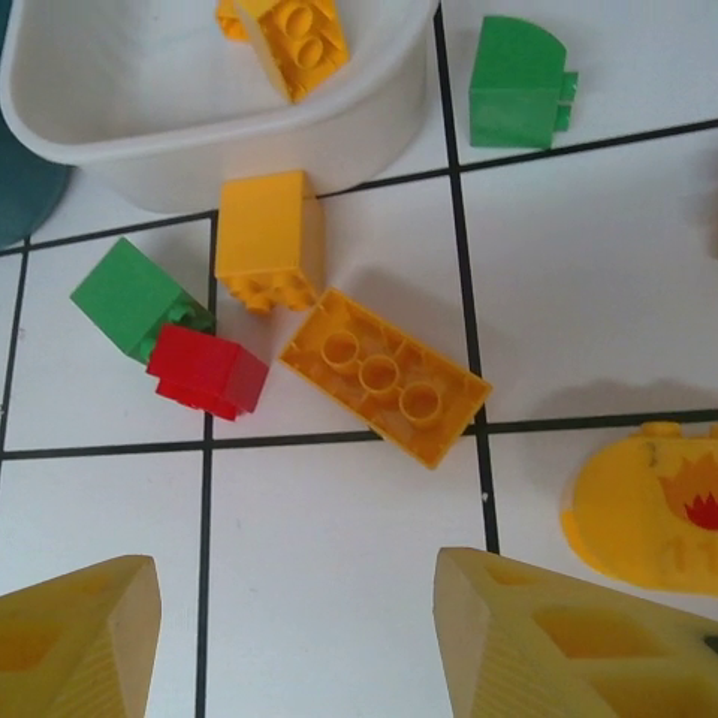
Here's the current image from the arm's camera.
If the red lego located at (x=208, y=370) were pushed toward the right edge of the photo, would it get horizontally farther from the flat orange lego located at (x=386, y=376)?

no

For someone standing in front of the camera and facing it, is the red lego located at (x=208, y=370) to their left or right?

right

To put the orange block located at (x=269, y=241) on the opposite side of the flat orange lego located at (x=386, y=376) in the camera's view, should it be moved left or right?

right

